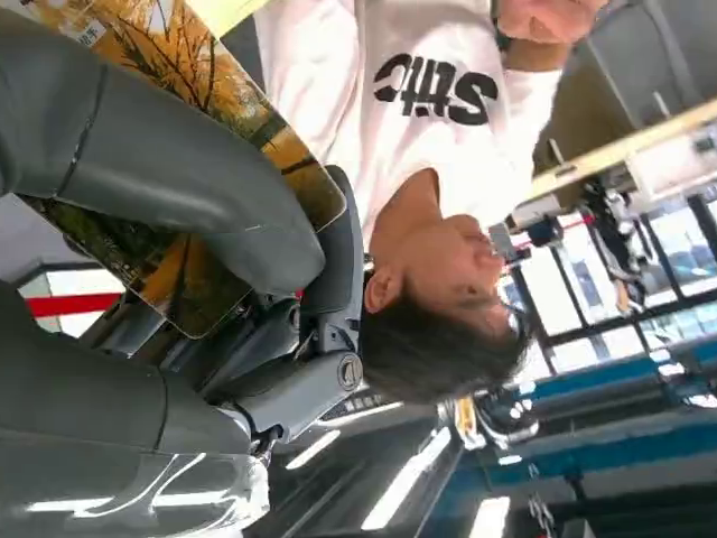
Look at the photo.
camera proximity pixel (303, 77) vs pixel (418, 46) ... Pixel (303, 77).
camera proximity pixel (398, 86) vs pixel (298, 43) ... Pixel (298, 43).
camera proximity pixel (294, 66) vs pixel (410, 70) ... Pixel (294, 66).
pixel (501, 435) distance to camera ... 194.8cm.
